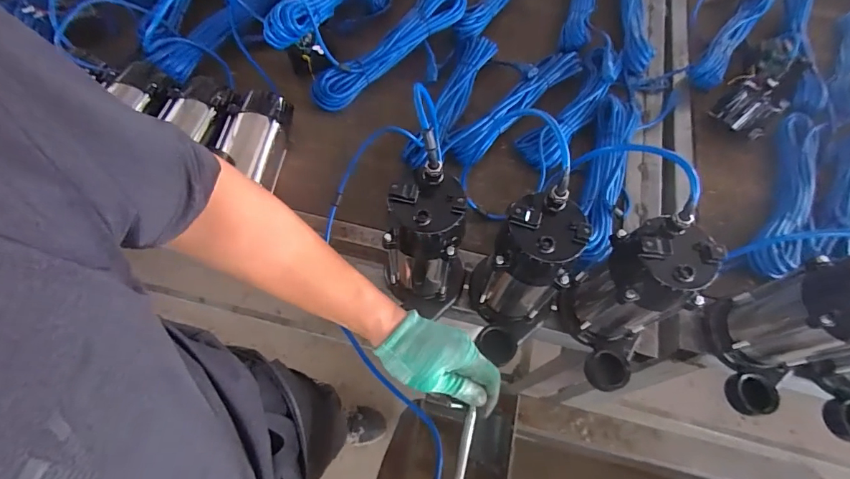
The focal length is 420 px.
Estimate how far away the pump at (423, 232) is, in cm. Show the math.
Endpoints: (426, 163), (424, 316)
Actual size ≈ 20.1 cm
Apparent size = √((426 − 424)² + (316 − 163)²) = 153 px
Depth = focal length × actual size / apparent size = 420 × 20.1 / 153 = 55.2 cm
